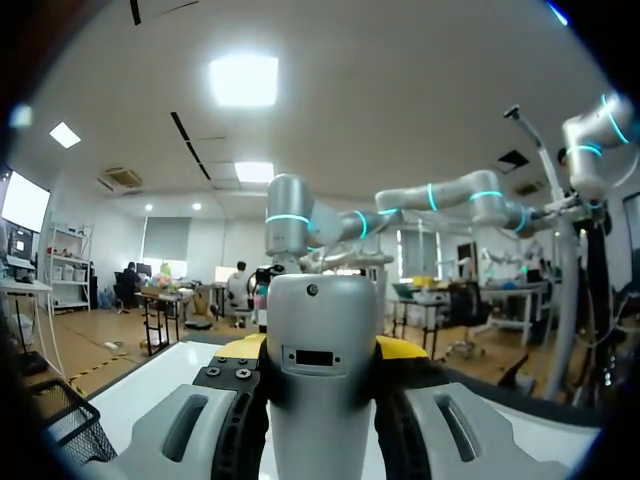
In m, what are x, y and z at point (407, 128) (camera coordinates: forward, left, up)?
(2.102, -0.982, 1.411)

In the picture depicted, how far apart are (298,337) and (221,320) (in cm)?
464.2

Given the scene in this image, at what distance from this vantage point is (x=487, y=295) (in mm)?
2858

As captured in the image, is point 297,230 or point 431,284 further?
point 431,284

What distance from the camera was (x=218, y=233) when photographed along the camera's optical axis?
4.45m

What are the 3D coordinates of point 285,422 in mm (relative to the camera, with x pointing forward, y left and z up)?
(70, 18, -79)

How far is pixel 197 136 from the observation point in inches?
80.49

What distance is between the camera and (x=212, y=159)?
8.599ft

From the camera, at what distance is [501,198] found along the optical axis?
1.655 feet

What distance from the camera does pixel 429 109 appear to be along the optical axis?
67.76 inches

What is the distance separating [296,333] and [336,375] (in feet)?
0.08

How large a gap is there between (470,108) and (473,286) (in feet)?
6.79

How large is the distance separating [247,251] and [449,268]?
477.6 cm

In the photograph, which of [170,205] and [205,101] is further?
[170,205]

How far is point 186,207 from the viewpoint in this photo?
394.0 centimetres

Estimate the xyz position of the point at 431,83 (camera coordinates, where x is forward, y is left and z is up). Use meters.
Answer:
(1.357, -1.002, 1.540)

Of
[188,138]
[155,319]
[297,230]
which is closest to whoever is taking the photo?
[297,230]

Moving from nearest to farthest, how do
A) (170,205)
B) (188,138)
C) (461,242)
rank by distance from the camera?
(188,138) → (170,205) → (461,242)

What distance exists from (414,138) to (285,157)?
177.8cm

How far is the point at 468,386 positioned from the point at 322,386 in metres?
0.38

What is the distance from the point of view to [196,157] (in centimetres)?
248.2

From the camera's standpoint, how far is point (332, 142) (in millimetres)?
2487
